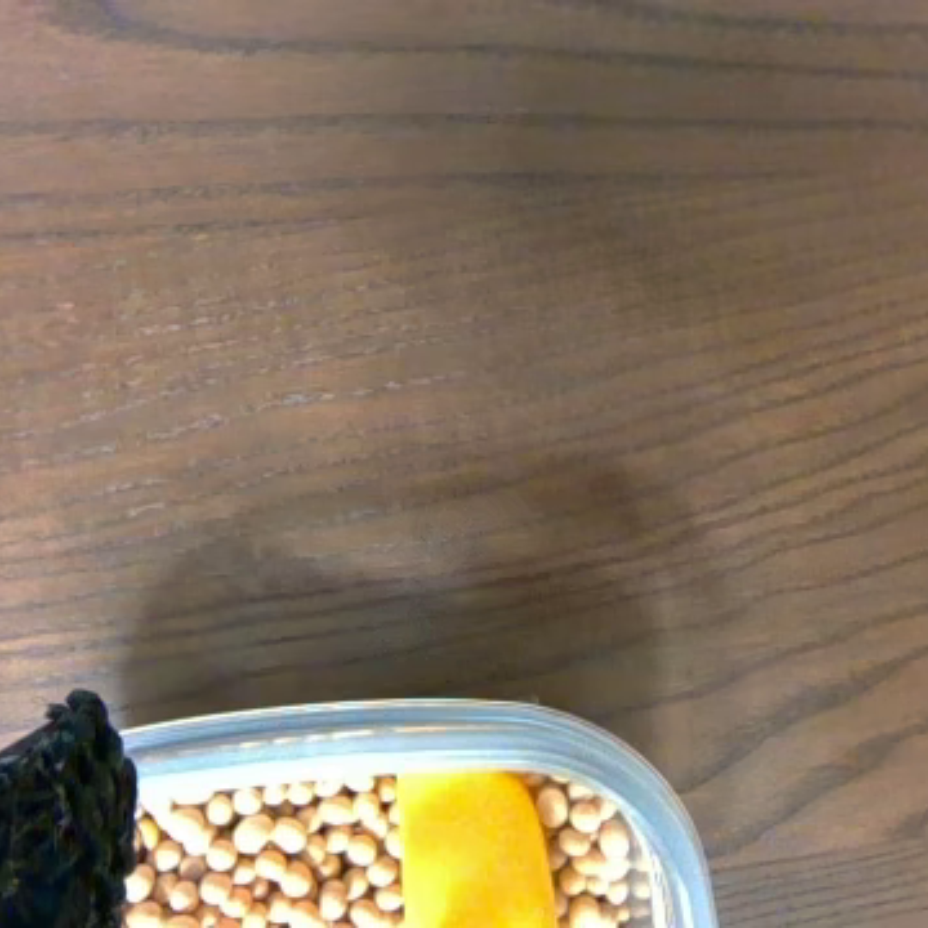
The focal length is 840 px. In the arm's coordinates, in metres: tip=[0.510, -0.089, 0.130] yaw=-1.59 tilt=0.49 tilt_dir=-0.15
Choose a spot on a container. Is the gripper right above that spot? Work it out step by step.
Container: pixel (400, 735)
Where the gripper would land: (489, 614)
Error right in the image ≈ -0.019 m
Error up in the image ≈ -0.014 m
Image right, in the arm's axes = (cos(yaw), sin(yaw)) = (cos(-1.59), sin(-1.59)) = (-0.019, -1.000)
Image up, in the arm's axes = (-sin(yaw), cos(yaw)) = (1.000, -0.019)
Move = error right × image right + error up × image up = -0.019 × (-0.019, -1.000) + (-0.014) × (1.000, -0.019) = (-0.014, 0.019) m
Target = tip + move = (0.510, -0.089) + (-0.014, 0.019) = (0.496, -0.070) m
Distance to move = √((-0.014)² + 0.019²) = 0.024 m
Lined up (within 0.02 m)? 0.024 ≥ 0.02, so no
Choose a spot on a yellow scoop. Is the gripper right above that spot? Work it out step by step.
Yellow scoop: pixel (473, 841)
Where the gripper would land: (489, 614)
Error right in the image ≈ -0.004 m
Error up in the image ≈ -0.037 m
Image right, in the arm's axes = (cos(yaw), sin(yaw)) = (cos(-1.59), sin(-1.59)) = (-0.019, -1.000)
Image up, in the arm's axes = (-sin(yaw), cos(yaw)) = (1.000, -0.019)
Move = error right × image right + error up × image up = -0.004 × (-0.019, -1.000) + (-0.037) × (1.000, -0.019) = (-0.037, 0.005) m
Target = tip + move = (0.510, -0.089) + (-0.037, 0.005) = (0.473, -0.084) m
Distance to move = √((-0.037)² + 0.005²) = 0.037 m
Lined up (within 0.02 m)? 0.037 ≥ 0.02, so no
